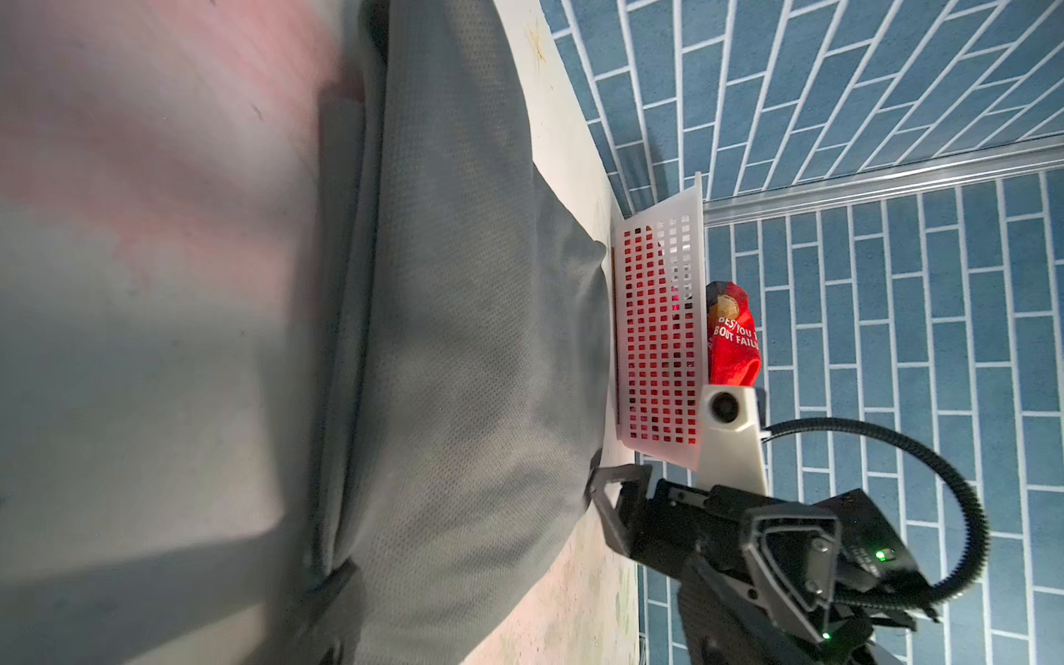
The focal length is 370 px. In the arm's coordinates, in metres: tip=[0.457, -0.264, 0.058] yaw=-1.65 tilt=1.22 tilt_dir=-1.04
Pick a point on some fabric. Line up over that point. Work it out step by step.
Fabric: at (493, 425)
Going straight down, the gripper lands at: (402, 555)
Error right in the image ~ 0.029 m
Error up in the image ~ 0.032 m
Image right, in the arm's axes = (cos(yaw), sin(yaw)) = (cos(-1.65), sin(-1.65)) = (-0.079, -0.997)
Image up, in the arm's axes = (-sin(yaw), cos(yaw)) = (0.997, -0.079)
Move = error right * image right + error up * image up = 0.029 * (-0.079, -0.997) + 0.032 * (0.997, -0.079) = (0.030, -0.031) m
New position = tip + move = (0.457, -0.264) + (0.030, -0.031) = (0.487, -0.295) m
Distance to move = sqrt(0.030**2 + (-0.031)**2) = 0.043 m
Lined up to begin with (within 0.02 m)? 0.043 >= 0.02, so no
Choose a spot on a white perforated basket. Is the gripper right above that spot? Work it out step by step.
White perforated basket: at (659, 247)
Going straight down, the gripper lands at: (402, 555)
Error right in the image ~ 0.390 m
Error up in the image ~ 0.219 m
Image right, in the arm's axes = (cos(yaw), sin(yaw)) = (cos(-1.65), sin(-1.65)) = (-0.079, -0.997)
Image up, in the arm's axes = (-sin(yaw), cos(yaw)) = (0.997, -0.079)
Move = error right * image right + error up * image up = 0.390 * (-0.079, -0.997) + 0.219 * (0.997, -0.079) = (0.188, -0.406) m
New position = tip + move = (0.457, -0.264) + (0.188, -0.406) = (0.645, -0.670) m
Distance to move = sqrt(0.188**2 + (-0.406)**2) = 0.447 m
Lined up (within 0.02 m)? 0.447 >= 0.02, so no
